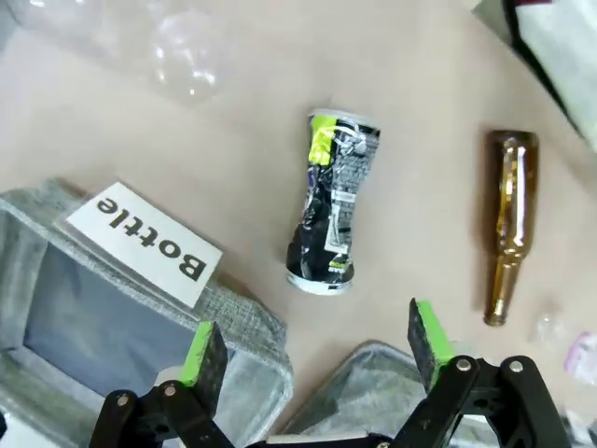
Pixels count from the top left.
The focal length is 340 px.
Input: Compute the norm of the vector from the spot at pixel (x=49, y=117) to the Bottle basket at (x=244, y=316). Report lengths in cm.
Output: 25.0 centimetres
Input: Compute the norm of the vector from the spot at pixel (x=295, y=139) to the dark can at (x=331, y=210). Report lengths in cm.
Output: 7.1 centimetres
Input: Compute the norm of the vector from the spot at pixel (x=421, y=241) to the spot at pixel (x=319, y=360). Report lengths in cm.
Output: 15.3 centimetres
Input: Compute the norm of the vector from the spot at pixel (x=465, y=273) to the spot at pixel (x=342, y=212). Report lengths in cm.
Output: 16.9 centimetres
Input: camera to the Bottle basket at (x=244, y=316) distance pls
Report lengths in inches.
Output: 9.8 inches
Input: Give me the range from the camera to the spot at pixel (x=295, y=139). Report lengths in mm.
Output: 269 millimetres
